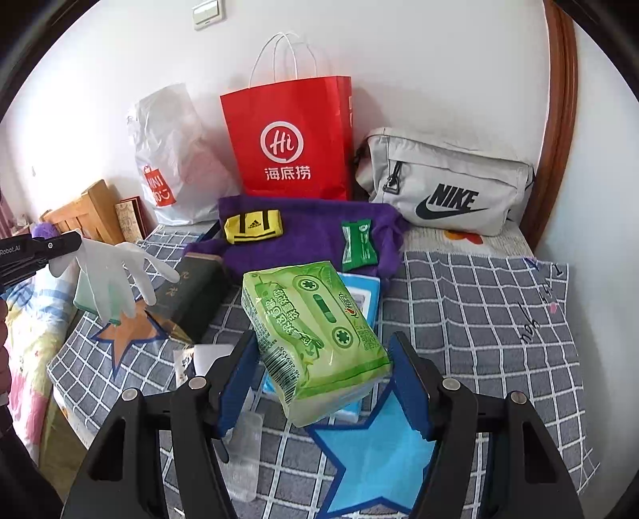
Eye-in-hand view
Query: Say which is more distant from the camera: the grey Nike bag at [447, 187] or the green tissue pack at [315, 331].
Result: That's the grey Nike bag.
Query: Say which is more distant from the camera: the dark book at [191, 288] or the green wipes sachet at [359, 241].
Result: That's the green wipes sachet.
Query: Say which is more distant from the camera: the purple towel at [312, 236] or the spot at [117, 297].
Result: That's the purple towel at [312, 236].
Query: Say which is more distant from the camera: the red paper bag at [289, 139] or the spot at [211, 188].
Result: That's the spot at [211, 188].
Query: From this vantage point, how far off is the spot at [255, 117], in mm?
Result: Its depth is about 375 mm.
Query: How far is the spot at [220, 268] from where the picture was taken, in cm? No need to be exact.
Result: Looks like 33 cm.
